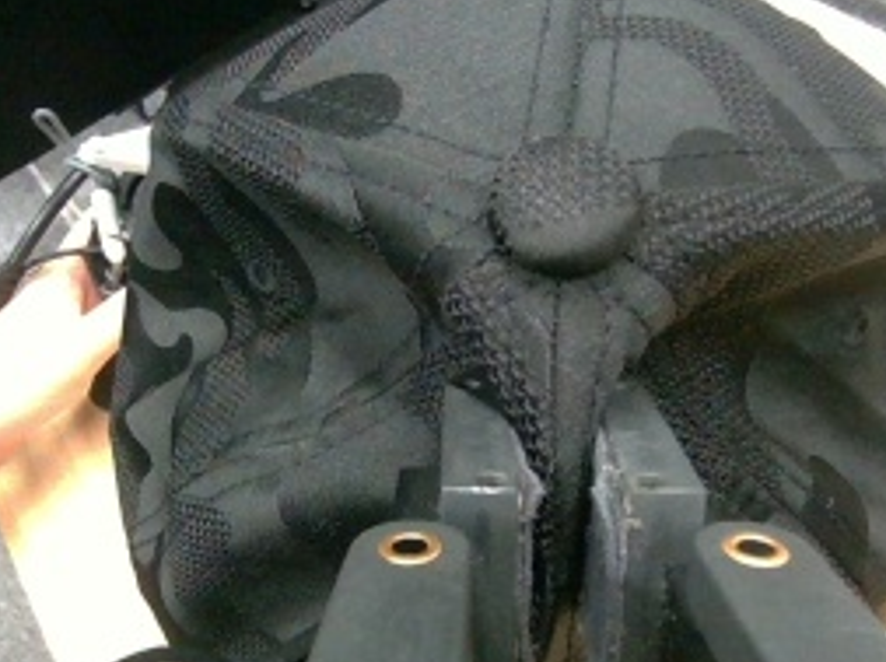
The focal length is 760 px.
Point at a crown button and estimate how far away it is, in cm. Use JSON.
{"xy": [569, 204], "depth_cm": 9.6}
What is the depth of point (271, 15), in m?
1.460
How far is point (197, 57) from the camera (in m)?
1.417
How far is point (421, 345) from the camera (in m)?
0.111
